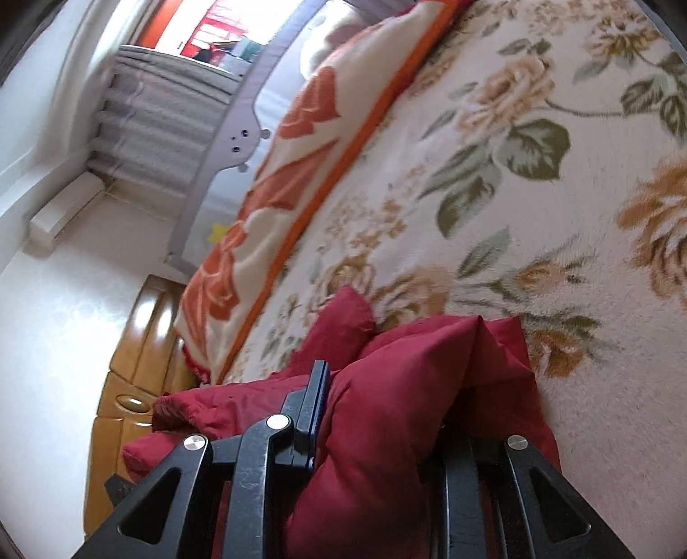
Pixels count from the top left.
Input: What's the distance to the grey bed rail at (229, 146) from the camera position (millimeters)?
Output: The depth is 1104 millimeters.
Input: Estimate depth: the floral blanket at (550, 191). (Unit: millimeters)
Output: Roughly 165 millimeters.
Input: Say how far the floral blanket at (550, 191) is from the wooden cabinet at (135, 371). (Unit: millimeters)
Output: Roughly 1589 millimeters.
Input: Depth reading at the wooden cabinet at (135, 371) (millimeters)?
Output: I'd say 1050 millimeters.
